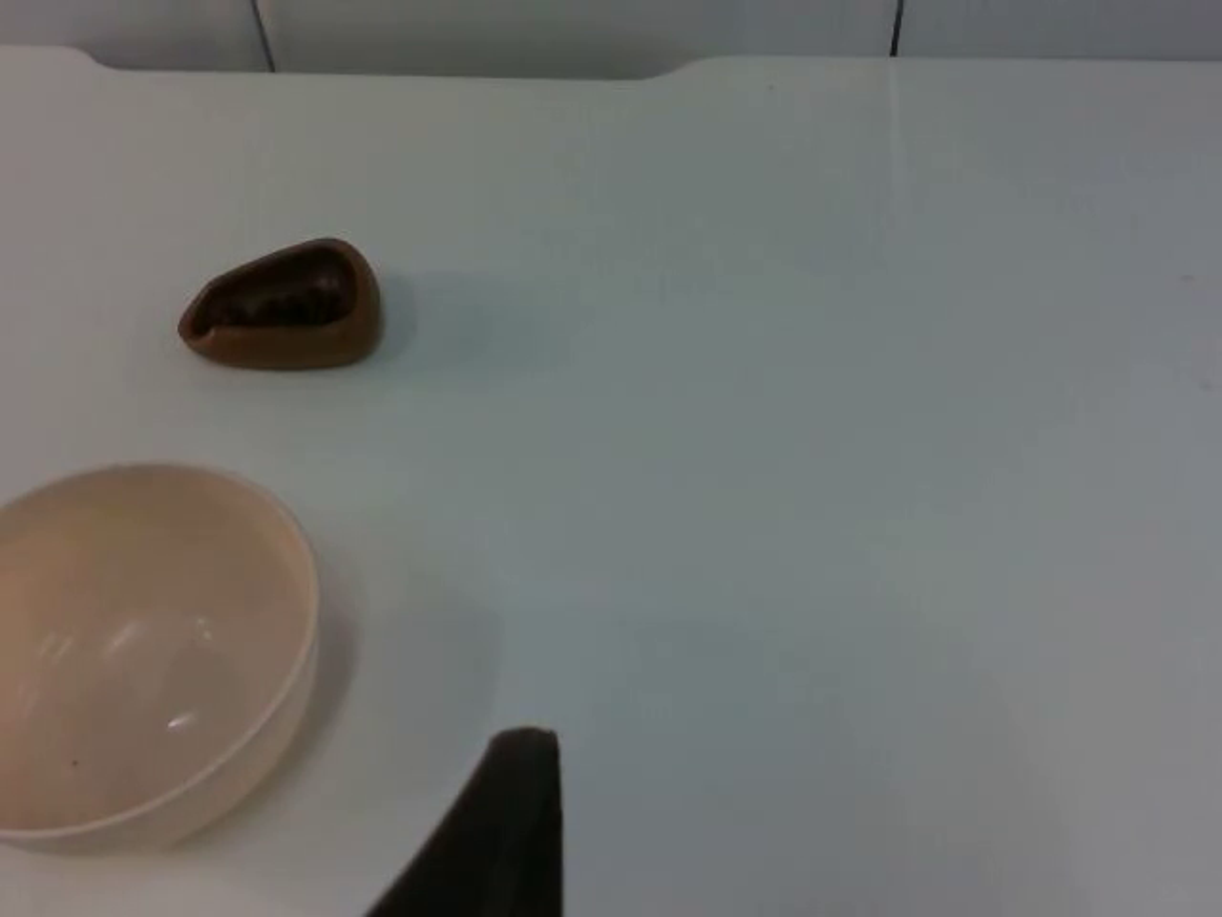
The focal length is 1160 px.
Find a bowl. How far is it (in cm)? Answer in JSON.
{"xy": [144, 648], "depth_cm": 46.1}
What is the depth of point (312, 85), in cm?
73.1
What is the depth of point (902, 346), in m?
0.558
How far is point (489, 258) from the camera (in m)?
0.614
